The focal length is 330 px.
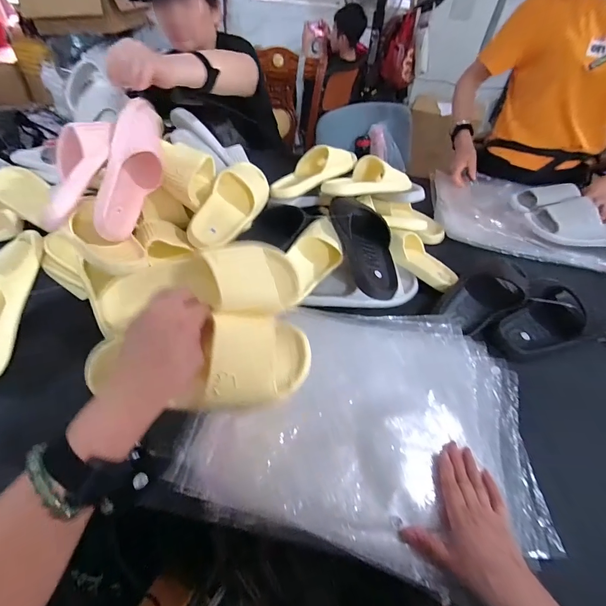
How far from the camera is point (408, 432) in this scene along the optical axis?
0.49 metres

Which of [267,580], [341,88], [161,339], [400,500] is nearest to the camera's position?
[161,339]

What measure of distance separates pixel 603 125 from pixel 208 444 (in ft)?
3.81

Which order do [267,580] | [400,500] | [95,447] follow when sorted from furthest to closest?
[267,580]
[400,500]
[95,447]

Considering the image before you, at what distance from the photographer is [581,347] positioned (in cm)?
66.7

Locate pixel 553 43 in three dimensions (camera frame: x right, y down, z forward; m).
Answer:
(0.593, -0.616, 0.770)

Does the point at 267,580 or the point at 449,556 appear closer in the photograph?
the point at 449,556

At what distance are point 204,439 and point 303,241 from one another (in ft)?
1.26

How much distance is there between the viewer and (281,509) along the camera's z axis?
0.41m

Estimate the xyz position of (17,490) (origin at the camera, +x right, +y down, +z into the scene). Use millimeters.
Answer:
(-228, 149, 257)

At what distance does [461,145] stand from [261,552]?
108.5 centimetres

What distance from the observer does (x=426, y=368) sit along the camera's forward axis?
0.54 metres

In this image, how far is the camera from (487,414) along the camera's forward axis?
19.70 inches

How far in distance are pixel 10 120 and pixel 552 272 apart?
1.58 meters

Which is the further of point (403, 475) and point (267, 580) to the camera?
point (267, 580)

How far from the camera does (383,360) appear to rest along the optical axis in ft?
1.79

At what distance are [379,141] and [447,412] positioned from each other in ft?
4.47

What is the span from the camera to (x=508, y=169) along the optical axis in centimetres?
103.6

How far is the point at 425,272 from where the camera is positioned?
0.70 metres

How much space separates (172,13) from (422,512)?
3.829 ft

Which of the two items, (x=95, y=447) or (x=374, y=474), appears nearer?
(x=95, y=447)

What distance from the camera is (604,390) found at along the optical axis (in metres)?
0.67

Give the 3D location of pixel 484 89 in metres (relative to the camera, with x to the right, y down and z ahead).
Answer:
(0.764, -0.903, 1.370)
